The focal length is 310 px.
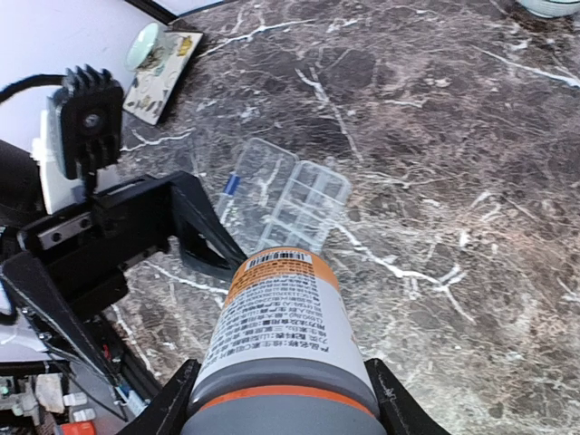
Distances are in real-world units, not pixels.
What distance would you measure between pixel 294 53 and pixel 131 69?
383 mm

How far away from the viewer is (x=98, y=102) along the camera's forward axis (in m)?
0.121

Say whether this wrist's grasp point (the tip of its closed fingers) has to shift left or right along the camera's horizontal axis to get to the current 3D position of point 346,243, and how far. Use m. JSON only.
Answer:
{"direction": "right", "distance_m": 0.067}

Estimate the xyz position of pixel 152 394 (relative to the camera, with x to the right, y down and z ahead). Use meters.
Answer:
(-0.229, 0.314, 0.460)

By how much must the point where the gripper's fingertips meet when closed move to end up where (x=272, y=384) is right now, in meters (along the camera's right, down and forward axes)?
(-0.002, -0.016, -0.033)

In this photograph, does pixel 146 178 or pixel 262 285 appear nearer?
pixel 262 285

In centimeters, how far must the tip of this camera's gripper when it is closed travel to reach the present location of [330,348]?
3.2

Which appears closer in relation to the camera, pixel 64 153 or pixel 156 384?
pixel 64 153

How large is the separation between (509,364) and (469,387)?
43 mm

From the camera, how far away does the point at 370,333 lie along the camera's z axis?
0.286m

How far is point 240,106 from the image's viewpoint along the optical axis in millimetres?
436

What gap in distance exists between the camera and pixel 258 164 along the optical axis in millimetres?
398

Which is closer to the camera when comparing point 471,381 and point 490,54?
point 471,381

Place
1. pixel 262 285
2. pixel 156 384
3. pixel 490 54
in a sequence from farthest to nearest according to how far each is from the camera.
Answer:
pixel 156 384 > pixel 490 54 > pixel 262 285

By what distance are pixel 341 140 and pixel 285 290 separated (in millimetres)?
270

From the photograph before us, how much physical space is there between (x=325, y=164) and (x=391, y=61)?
0.147 meters

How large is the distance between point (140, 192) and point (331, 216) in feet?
0.684

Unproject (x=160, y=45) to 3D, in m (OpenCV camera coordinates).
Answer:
(-0.245, -0.351, 0.534)

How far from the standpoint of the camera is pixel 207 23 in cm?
53.9

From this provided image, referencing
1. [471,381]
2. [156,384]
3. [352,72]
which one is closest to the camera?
[471,381]

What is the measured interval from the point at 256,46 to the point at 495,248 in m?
0.430

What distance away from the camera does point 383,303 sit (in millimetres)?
284

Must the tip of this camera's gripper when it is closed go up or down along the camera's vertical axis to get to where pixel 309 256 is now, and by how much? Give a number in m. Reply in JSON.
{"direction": "up", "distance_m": 0.035}

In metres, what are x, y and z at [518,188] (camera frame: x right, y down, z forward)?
(0.216, -0.027, 0.226)

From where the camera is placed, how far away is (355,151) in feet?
1.065

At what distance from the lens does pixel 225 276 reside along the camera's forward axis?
183mm

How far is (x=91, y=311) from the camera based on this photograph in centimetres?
16.8
